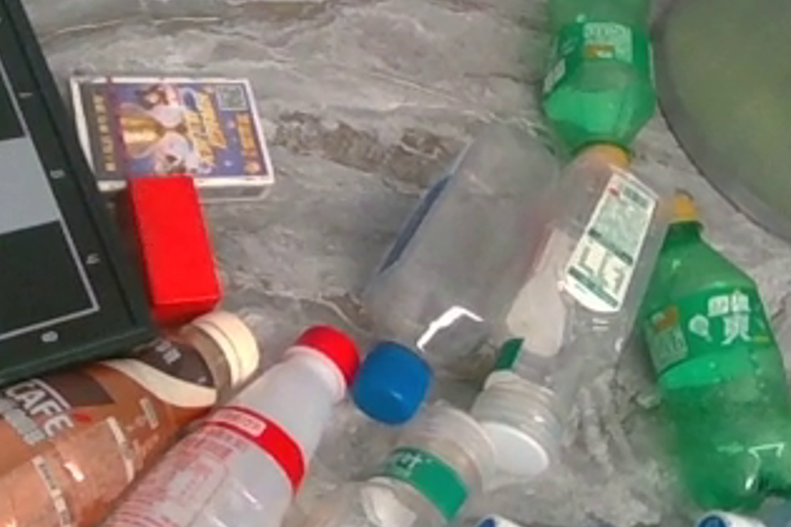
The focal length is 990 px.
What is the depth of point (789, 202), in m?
0.587
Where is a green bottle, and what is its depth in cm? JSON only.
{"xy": [739, 430], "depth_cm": 46.4}
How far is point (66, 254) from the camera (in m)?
0.380
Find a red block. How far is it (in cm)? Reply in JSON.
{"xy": [164, 212], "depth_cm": 42.0}
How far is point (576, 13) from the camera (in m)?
0.568
